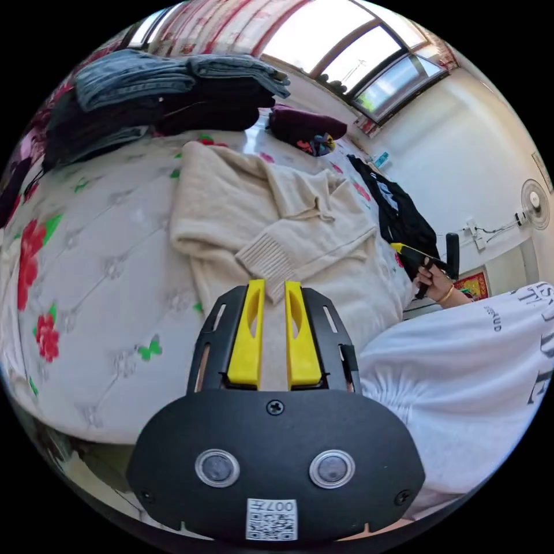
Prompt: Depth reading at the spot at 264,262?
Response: It's roughly 26.3 cm from the lens.

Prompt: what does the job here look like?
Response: someone seems to be folding clothes on a bed using hand-held grippers.

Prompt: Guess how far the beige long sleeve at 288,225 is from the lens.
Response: Close to 30.4 cm.

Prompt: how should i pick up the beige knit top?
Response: gently, without stretching the knit

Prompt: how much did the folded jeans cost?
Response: can't tell from a photo

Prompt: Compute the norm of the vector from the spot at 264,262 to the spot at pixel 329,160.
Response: It's about 82.4 cm.

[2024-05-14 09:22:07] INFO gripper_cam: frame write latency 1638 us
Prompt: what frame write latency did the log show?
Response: 1638 us

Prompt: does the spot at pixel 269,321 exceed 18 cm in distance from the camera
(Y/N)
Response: Y

